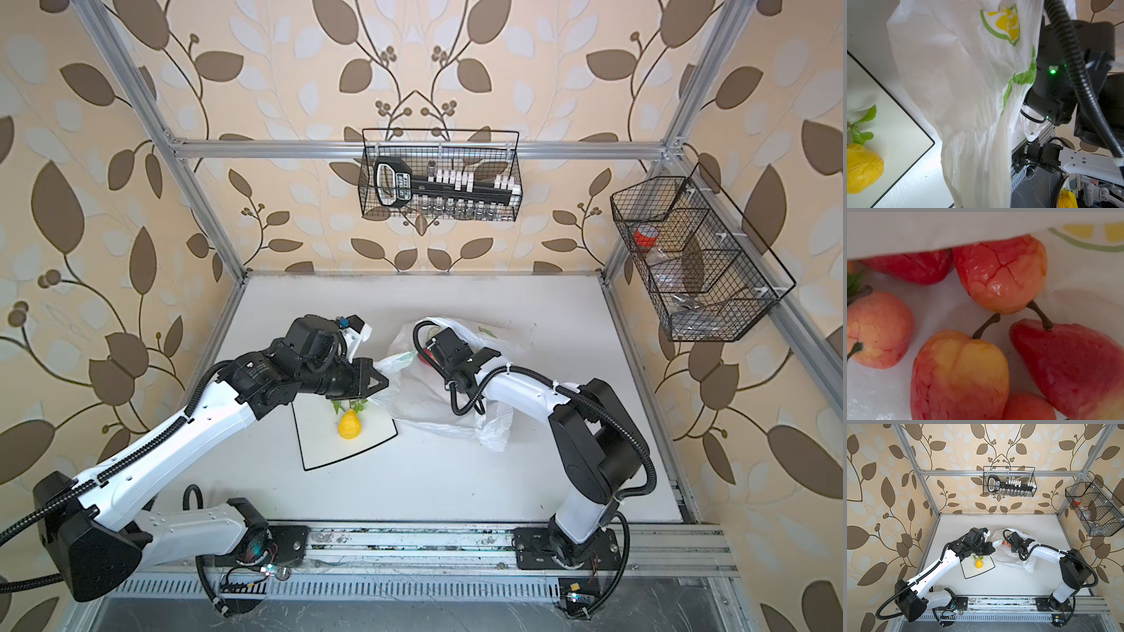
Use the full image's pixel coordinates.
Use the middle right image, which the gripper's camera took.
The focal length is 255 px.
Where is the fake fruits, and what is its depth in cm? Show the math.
Location: (958, 399)
Edges: (910, 400), (1003, 413)
Span in pixels = √((1003 - 910)² + (413 - 400)²) = 94 px
True span ≈ 4.7 cm
Depth = focal length × true span / span in pixels = 255 × 4.7 / 94 = 12.8 cm
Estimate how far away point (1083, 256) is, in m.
0.192
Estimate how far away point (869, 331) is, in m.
0.133
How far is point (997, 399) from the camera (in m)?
0.123
